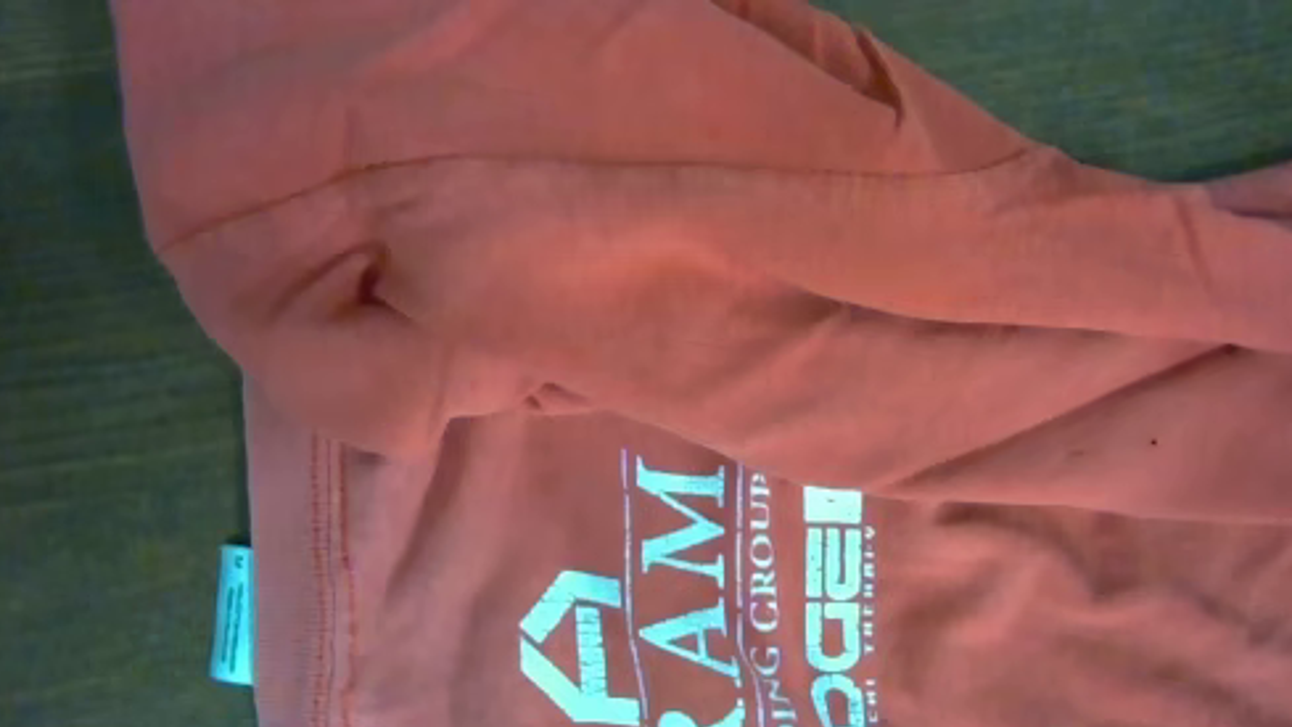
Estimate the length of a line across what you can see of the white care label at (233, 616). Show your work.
Actual span ≈ 3.4 cm
Edge pixels: (230, 682), (238, 545)
Apparent span = sqrt((238 - 230)^2 + (682 - 545)^2) = 137 px
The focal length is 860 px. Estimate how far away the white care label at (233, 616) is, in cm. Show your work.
Depth = focal length * actual span / apparent span = 860 * 3.4 / 137 = 21.3 cm
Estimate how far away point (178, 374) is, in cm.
21.1
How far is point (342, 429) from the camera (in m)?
0.189
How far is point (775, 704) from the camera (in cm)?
21.3
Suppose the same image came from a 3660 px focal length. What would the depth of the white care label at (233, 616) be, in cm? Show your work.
Depth = focal length * actual span / apparent span = 3660 * 3.4 / 137 = 90.8 cm
